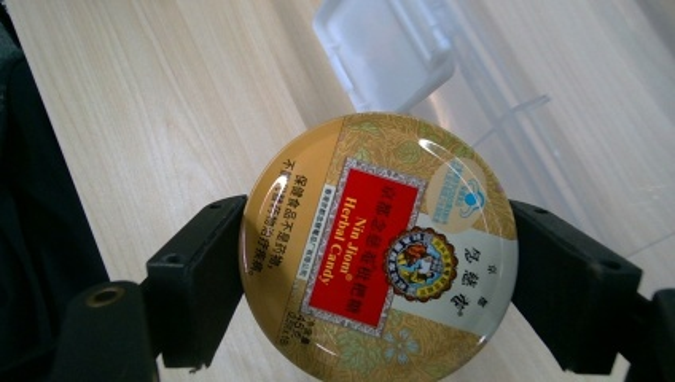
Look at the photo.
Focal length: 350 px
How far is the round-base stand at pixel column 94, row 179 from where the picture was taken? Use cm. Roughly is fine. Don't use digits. not in the image
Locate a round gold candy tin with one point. column 379, row 242
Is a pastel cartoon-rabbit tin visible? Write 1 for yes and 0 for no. 0
